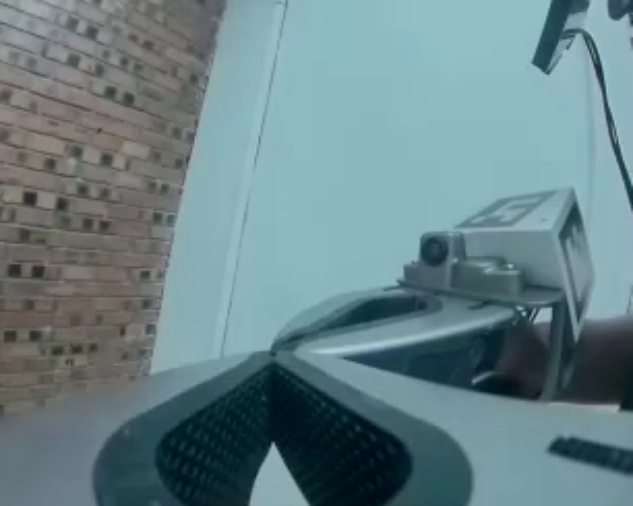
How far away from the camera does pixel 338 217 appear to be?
840mm

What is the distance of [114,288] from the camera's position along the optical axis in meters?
1.058

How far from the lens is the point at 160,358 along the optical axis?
48.83 inches

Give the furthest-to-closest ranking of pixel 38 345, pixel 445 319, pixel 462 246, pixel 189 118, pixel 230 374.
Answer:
pixel 189 118
pixel 38 345
pixel 462 246
pixel 445 319
pixel 230 374

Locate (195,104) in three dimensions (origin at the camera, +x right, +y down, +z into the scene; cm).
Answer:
(-50.8, -62.8, 115.0)

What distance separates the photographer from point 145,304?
1.186m

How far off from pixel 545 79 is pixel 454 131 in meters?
0.251

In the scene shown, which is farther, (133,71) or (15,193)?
(133,71)

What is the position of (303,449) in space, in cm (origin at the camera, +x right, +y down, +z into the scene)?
(-0.3, 6.7, 10.0)

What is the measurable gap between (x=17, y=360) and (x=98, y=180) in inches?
28.11

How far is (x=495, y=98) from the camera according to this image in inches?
25.16

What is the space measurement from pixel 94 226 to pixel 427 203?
1070 mm

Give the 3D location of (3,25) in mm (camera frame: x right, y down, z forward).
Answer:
(-929, -648, 485)

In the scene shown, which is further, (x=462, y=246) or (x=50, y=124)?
(x=50, y=124)

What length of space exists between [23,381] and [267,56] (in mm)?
1476

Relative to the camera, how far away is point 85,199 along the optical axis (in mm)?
884

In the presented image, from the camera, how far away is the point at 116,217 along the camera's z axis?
999 mm

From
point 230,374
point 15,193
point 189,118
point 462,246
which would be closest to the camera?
point 230,374

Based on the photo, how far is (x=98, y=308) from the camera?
3.331 feet

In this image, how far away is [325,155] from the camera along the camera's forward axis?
2.812 feet

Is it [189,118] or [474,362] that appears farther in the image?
[189,118]

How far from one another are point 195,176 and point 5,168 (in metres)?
0.696

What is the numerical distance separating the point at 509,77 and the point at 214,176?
3.274ft
